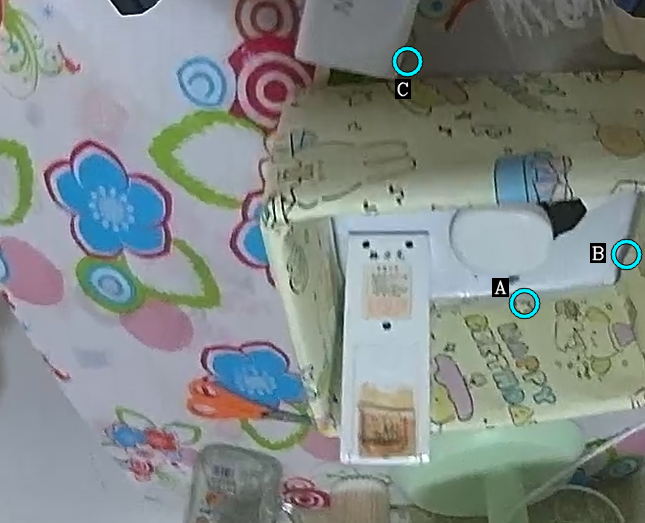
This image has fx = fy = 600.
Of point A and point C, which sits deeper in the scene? Point A.
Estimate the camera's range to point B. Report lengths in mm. 328 mm.
